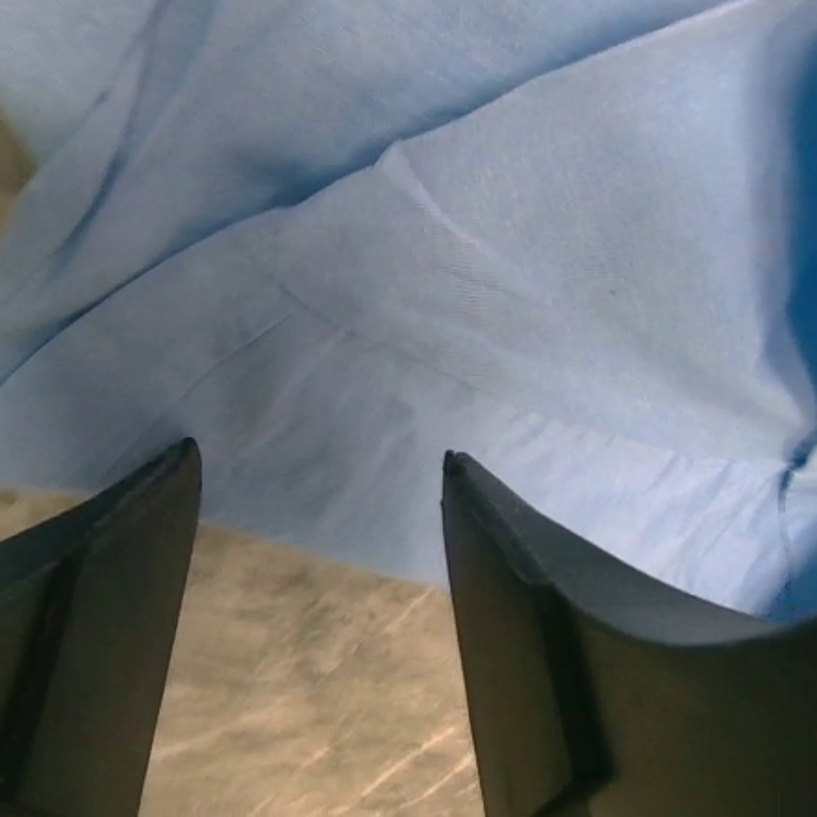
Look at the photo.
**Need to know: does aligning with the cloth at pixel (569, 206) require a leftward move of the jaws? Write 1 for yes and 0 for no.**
0

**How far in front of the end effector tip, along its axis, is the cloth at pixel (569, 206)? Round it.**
~0.04 meters

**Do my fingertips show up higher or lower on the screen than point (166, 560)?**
higher

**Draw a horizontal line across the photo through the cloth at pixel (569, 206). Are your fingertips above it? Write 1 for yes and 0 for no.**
0

